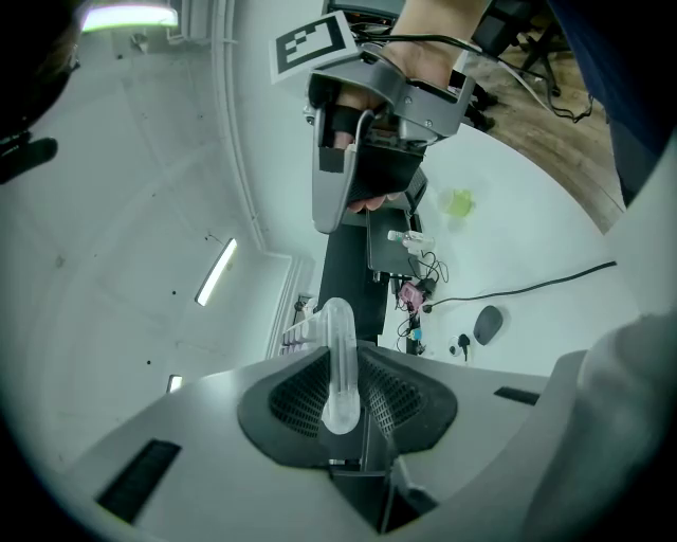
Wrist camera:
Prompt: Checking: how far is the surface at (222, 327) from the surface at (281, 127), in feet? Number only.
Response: 12.4

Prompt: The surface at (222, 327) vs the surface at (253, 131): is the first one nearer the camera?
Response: no

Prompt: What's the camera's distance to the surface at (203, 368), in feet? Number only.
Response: 7.2

